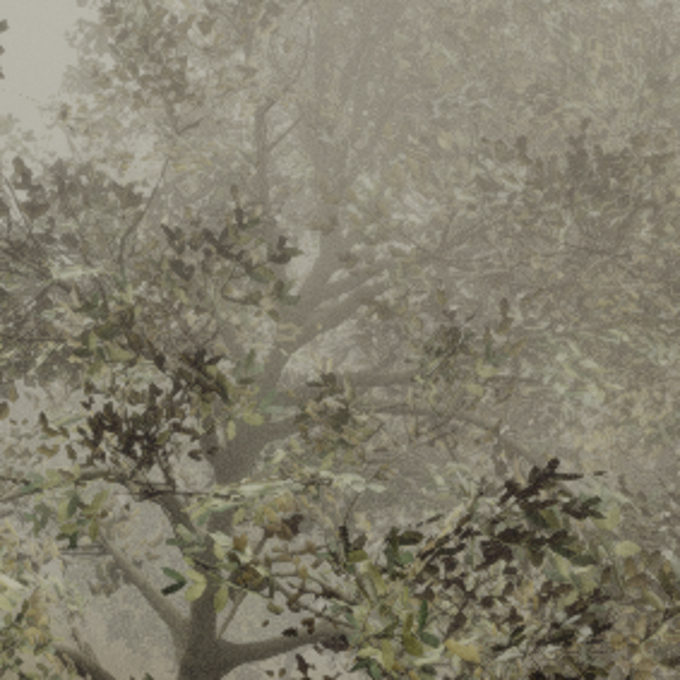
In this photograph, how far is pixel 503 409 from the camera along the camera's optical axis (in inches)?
380

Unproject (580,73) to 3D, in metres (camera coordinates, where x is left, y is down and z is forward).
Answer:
(-2.25, -2.57, 7.60)

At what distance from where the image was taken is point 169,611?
8.16 meters

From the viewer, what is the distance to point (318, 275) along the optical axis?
9.42 meters

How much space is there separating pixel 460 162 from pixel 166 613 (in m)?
5.78

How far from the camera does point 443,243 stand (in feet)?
28.0

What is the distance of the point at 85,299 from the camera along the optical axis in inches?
256

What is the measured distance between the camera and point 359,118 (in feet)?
31.3

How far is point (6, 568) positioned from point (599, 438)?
5752 millimetres

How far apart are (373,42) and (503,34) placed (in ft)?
5.11

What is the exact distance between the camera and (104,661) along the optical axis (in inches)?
817

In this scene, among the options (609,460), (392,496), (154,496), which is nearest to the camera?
(154,496)

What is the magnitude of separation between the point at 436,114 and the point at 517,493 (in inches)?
205

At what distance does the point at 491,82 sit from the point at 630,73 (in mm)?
1389

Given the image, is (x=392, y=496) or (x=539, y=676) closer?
(x=539, y=676)

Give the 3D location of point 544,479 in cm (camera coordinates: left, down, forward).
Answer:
(-109, 76, 438)

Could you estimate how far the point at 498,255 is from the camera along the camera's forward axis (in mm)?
8575

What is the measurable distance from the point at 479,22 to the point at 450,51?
90cm

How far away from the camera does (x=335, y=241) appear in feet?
31.8

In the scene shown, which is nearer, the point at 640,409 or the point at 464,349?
the point at 464,349

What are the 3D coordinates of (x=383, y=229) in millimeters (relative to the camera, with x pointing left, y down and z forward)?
(-405, -1153, 8006)

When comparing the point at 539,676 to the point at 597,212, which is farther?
the point at 597,212

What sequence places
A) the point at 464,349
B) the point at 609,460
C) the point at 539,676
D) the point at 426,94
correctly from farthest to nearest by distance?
1. the point at 426,94
2. the point at 609,460
3. the point at 464,349
4. the point at 539,676
